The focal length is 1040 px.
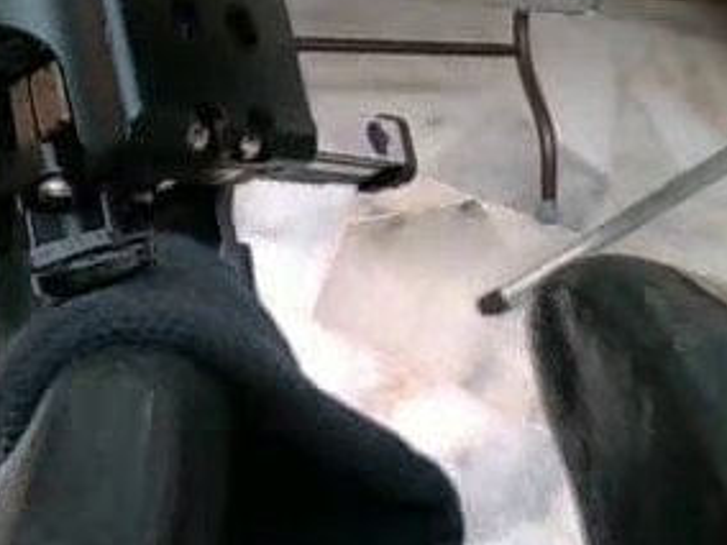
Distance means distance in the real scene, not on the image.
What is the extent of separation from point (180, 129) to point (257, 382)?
4.1 cm

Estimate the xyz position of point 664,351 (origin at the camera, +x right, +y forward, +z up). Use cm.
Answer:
(2.1, 7.6, -0.6)

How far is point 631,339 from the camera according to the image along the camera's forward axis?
80 millimetres

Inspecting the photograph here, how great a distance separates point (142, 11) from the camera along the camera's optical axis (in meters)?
0.12

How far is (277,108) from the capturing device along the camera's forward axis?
0.14 m

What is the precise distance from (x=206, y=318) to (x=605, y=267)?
0.04 m

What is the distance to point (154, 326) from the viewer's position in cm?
9.7

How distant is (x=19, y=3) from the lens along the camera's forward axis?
0.12 meters

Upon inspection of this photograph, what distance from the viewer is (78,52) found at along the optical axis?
123 millimetres

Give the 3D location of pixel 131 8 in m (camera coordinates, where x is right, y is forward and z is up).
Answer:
(-0.027, 0.121, 0.030)

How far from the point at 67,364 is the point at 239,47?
0.06 meters

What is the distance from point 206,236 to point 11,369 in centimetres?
5.4

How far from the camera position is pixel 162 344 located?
0.308ft

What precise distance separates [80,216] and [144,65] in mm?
25

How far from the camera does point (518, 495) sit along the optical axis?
3.564ft

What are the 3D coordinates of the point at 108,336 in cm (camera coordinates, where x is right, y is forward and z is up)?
(-2.4, 9.6, -0.6)

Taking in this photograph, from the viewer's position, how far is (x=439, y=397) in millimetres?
1134

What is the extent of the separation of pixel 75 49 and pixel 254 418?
0.05 meters
